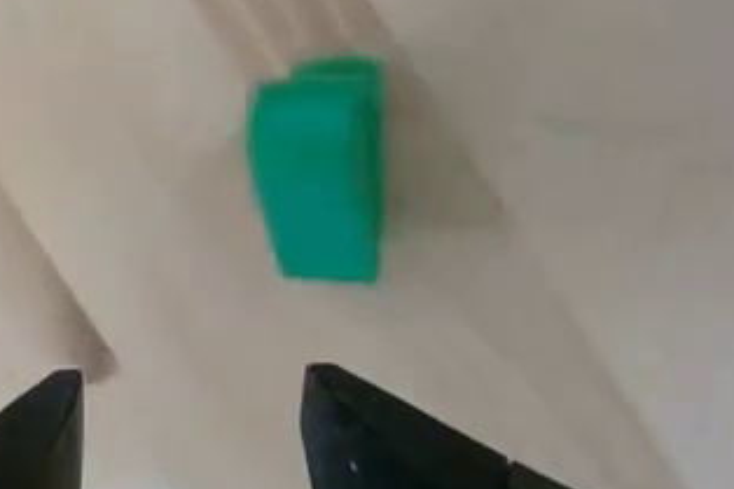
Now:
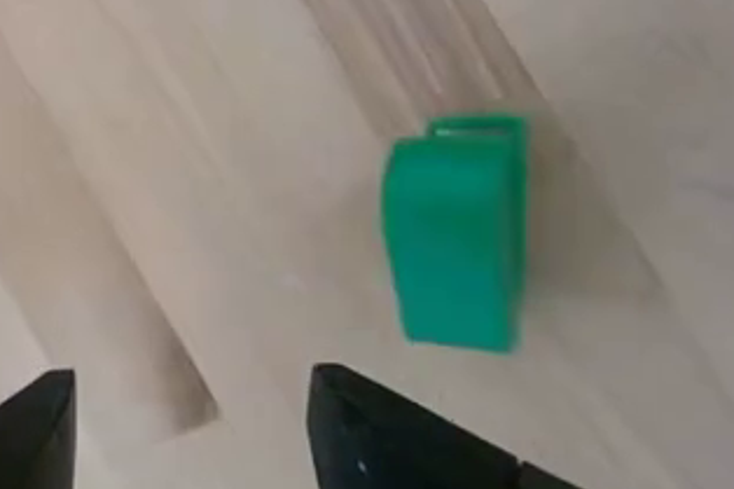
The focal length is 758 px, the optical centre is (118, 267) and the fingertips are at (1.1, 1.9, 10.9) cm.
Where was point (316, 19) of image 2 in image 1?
out of view
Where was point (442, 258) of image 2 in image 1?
[310, 198]
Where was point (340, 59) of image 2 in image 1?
[204, 7]
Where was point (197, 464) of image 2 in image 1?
[102, 417]
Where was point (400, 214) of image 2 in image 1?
[269, 156]
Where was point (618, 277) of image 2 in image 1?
[470, 207]
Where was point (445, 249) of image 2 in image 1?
[311, 189]
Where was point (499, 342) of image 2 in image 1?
[366, 275]
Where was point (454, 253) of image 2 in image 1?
[319, 190]
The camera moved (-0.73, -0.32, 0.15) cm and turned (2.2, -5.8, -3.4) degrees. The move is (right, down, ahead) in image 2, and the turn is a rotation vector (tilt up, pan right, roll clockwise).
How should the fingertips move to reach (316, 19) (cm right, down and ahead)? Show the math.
Same point in image 1: out of view, so can't triangulate
Estimated depth ≈ 14.0 cm
Right of the camera = (x - centre x) × depth / focal length = (316 - 118) × 14.0 / 758 = 3.7 cm
Down from the camera = (y - centre y) × depth / focal length = (19 - 267) × 14.0 / 758 = -4.6 cm
Offset = (right, down, depth) - fingertips = (3.7, -4.6, 14.0) - (1.1, 1.9, 10.9) = (2.6, -6.5, 3.1) cm
Would closing now pinch that exact spot? no
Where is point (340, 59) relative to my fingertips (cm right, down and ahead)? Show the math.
Same point in image 1: (204, 7)
Lens distortion: small
Corrected for the turn = (204, 7) rotated by (-2.2, 5.8, 3.4) degrees = (296, 43)
Parallax in x = 296 - 340 = -44 px
Pixels from centre = 296 - 118 = 178 px
Depth = (focal length × move right - pixels from centre × move ahead) / parallax = (758 × (-0.73) - 178 × 0.15) / (-44) = (-553.34 - 26.7) / (-44) = -580.04 / (-44) = 13.2 cm
Right of the camera = (x - centre x) × depth / focal length = (340 - 118) × 13.2 / 758 = 3.9 cm
Down from the camera = (y - centre y) × depth / focal length = (59 - 267) × 13.2 / 758 = -3.6 cm
Offset = (right, down, depth) - fingertips = (3.9, -3.6, 13.2) - (1.1, 1.9, 10.9) = (2.8, -5.5, 2.3) cm
Would closing now pinch that exact spot? no
